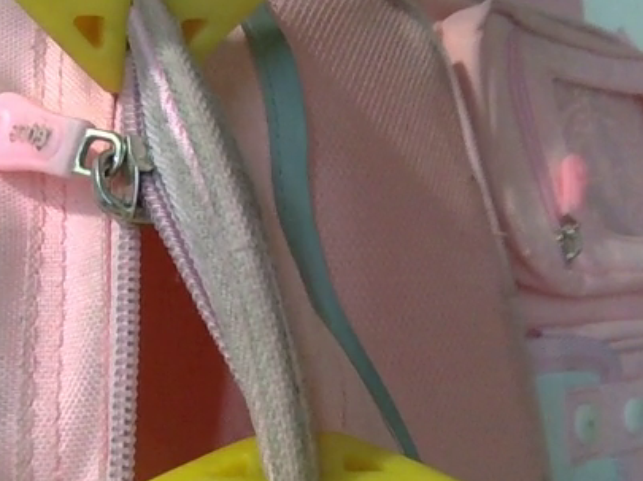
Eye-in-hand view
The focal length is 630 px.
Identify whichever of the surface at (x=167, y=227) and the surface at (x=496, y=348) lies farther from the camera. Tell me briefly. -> The surface at (x=496, y=348), I'd say.
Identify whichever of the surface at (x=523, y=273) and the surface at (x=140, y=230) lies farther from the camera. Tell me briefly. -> The surface at (x=523, y=273), I'd say.
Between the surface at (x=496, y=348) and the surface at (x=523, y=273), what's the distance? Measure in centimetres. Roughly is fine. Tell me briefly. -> roughly 5 centimetres
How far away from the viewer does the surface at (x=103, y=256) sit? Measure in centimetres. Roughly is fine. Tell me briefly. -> Estimated at 10 centimetres.
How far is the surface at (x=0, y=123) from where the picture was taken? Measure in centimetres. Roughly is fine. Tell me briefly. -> Around 10 centimetres.
